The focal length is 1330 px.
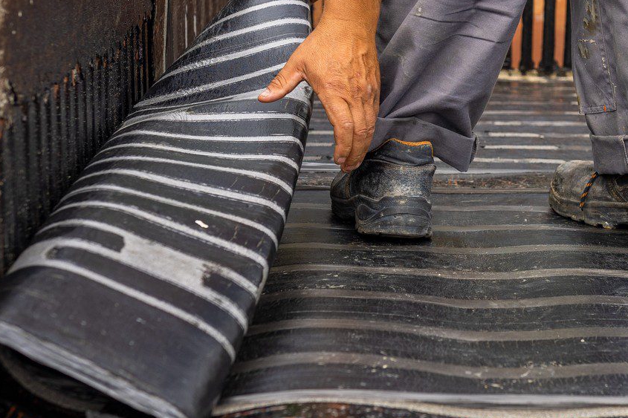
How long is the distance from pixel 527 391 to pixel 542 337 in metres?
0.22

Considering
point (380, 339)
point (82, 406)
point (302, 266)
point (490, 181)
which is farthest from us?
point (490, 181)

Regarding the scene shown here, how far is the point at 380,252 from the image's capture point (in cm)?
240

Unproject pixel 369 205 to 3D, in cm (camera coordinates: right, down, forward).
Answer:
(10, -1, 247)

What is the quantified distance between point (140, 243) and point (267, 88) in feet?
1.81

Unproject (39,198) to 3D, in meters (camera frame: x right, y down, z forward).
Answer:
(-0.42, -0.02, 2.03)

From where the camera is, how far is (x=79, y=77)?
2.25 metres

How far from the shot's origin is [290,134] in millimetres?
2221

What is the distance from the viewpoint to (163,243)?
6.03ft

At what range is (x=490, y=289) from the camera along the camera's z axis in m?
2.21

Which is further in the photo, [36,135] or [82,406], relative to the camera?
[36,135]

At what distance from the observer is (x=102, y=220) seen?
72.1 inches

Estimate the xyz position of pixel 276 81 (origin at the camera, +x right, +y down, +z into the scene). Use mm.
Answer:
(-63, -218, 2268)

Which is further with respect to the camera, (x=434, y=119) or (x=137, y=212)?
(x=434, y=119)

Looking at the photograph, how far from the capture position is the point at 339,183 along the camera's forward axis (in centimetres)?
260

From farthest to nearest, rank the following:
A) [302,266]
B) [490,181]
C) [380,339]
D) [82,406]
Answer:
[490,181] > [302,266] > [380,339] > [82,406]

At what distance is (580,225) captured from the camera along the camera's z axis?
2617 mm

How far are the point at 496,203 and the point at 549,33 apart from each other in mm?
1831

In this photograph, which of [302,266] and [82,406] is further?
[302,266]

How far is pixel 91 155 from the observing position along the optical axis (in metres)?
2.39

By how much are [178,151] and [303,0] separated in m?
0.60

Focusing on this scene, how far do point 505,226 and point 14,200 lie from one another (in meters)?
1.07

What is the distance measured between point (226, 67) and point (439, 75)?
399 mm
